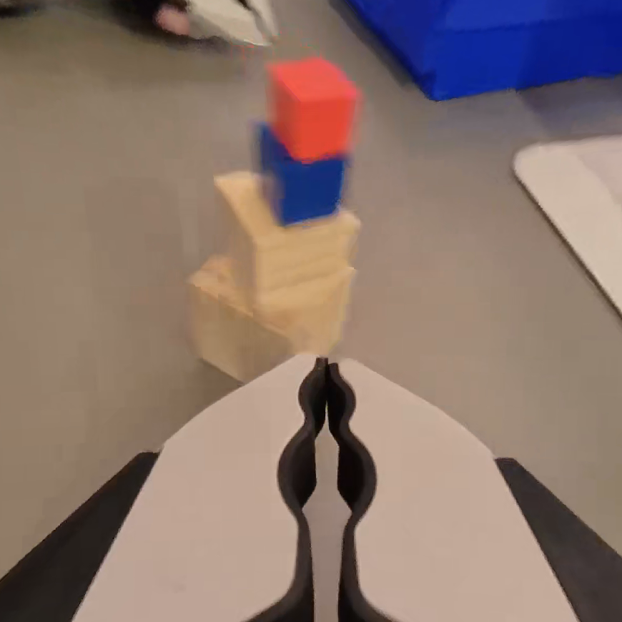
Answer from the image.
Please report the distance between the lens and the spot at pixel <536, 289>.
about 13.1 in
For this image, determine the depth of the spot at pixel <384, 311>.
about 12.2 in
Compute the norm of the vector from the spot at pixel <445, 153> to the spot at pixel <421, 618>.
about 15.1 in
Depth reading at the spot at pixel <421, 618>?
about 2.6 in
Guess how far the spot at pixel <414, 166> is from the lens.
about 15.6 in
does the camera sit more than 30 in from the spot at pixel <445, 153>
no
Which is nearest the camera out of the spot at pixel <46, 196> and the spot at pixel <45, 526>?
the spot at pixel <45, 526>
